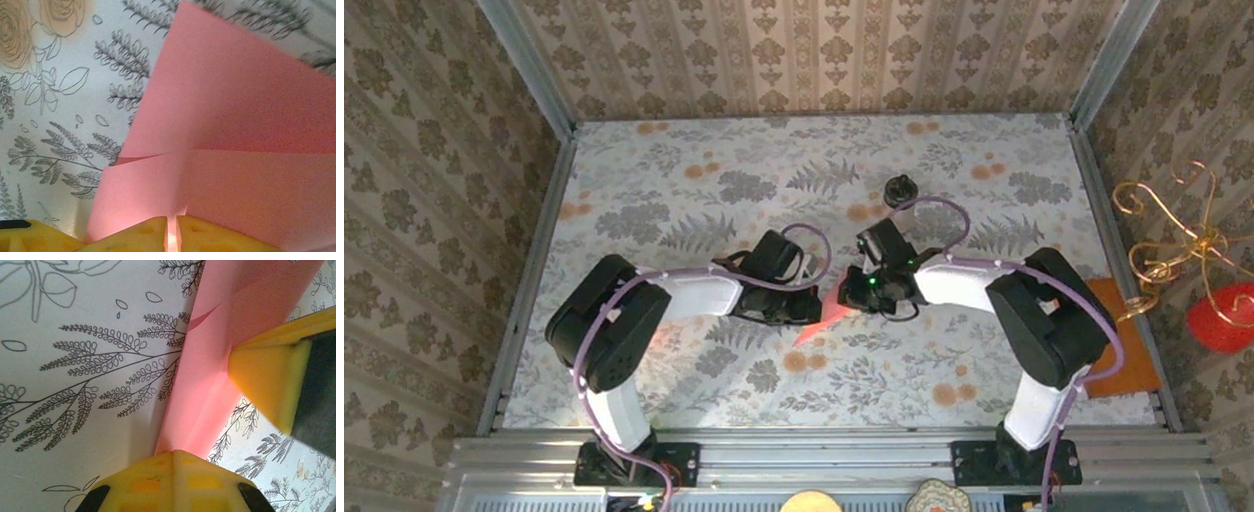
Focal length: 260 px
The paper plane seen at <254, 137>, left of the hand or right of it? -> Right
